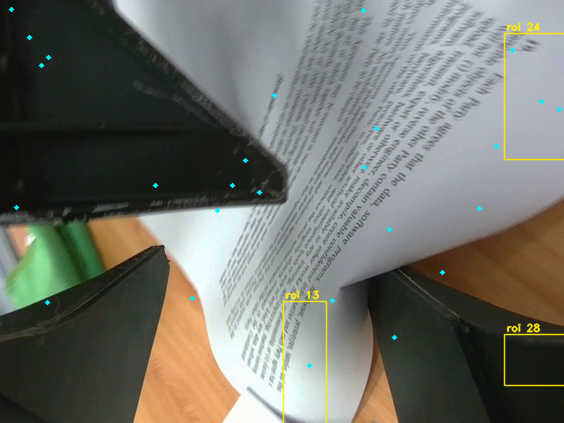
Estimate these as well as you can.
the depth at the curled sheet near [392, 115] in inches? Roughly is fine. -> Seen from the camera, the curled sheet near [392, 115] lies at a depth of 5 in.
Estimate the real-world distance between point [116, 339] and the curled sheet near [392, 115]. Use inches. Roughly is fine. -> Straight-line distance, point [116, 339] to the curled sheet near [392, 115]: 4 in.
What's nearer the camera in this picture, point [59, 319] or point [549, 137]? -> Between point [59, 319] and point [549, 137], the one more in the foreground is point [59, 319].
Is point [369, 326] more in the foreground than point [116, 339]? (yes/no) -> No.
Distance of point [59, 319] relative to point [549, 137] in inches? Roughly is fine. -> The estimated distance from point [59, 319] to point [549, 137] is 5 in.
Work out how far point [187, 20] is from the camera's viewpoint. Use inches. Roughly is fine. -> Point [187, 20] has a depth from the camera of 8 in.
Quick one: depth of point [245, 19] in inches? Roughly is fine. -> Relative to the camera, point [245, 19] sits at a depth of 7 in.
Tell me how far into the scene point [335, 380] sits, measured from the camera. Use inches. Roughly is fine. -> Point [335, 380] lies at roughly 7 in from the camera.
